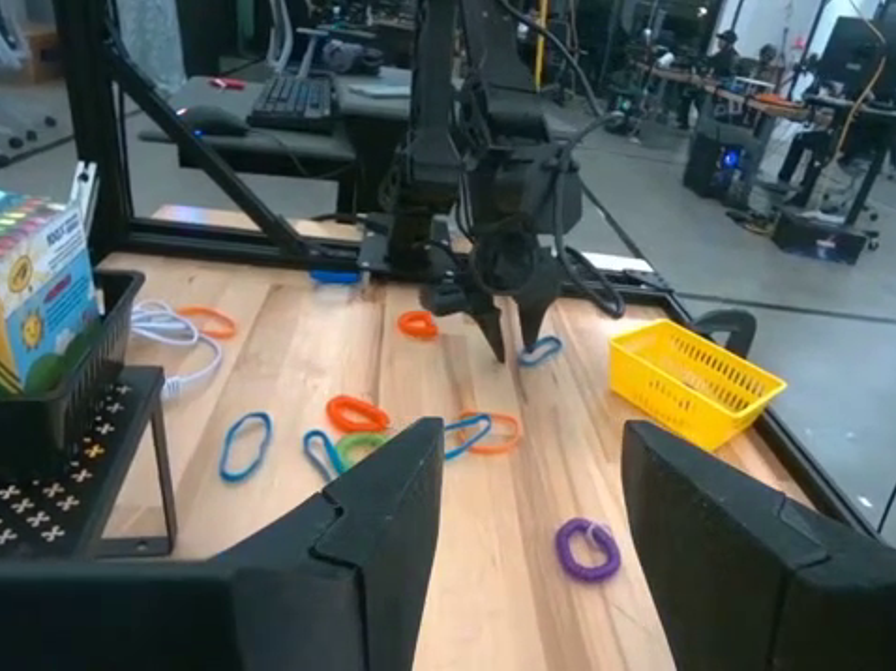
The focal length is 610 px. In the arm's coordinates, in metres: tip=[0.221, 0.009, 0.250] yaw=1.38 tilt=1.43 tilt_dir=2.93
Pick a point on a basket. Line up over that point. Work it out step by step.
Basket: pixel (6, 437)
Going straight down, the gripper lands: below the image
Error right in the image ~ -0.176 m
Error up in the image ~ 0.092 m
Image right, in the arm's axes = (cos(yaw), sin(yaw)) = (cos(1.38), sin(1.38)) = (0.190, 0.982)
Image up, in the arm's axes = (-sin(yaw), cos(yaw)) = (-0.982, 0.190)
Move = error right * image right + error up * image up = -0.176 * (0.190, 0.982) + 0.092 * (-0.982, 0.190) = (-0.124, -0.155) m
Target = tip + move = (0.221, 0.009) + (-0.124, -0.155) = (0.097, -0.146) m
Distance to move = sqrt((-0.124)**2 + (-0.155)**2) = 0.198 m
Already lined up (within 0.02 m)? 0.198 >= 0.02, so no
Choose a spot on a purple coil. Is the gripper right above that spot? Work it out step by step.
Purple coil: pixel (589, 574)
Going straight down, the gripper lands: below the image
Error right in the image ~ 0.105 m
Error up in the image ~ 0.205 m
Image right, in the arm's axes = (cos(yaw), sin(yaw)) = (cos(1.38), sin(1.38)) = (0.190, 0.982)
Image up, in the arm's axes = (-sin(yaw), cos(yaw)) = (-0.982, 0.190)
Move = error right * image right + error up * image up = 0.105 * (0.190, 0.982) + 0.205 * (-0.982, 0.190) = (-0.181, 0.142) m
Target = tip + move = (0.221, 0.009) + (-0.181, 0.142) = (0.040, 0.151) m
Distance to move = sqrt((-0.181)**2 + 0.142**2) = 0.230 m
Lined up (within 0.02 m)? 0.230 >= 0.02, so no
